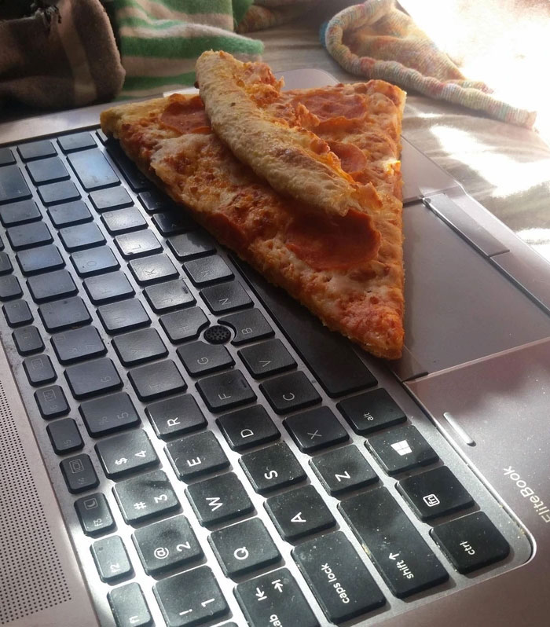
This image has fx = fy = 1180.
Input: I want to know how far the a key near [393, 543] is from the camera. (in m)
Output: 0.370 metres
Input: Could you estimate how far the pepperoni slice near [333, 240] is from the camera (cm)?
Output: 46.9 centimetres
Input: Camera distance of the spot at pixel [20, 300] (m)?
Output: 0.456 metres
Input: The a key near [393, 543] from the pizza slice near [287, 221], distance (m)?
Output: 0.159 metres
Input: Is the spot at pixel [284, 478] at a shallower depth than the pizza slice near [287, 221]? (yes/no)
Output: yes
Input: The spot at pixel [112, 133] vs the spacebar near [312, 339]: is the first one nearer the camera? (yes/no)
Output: no
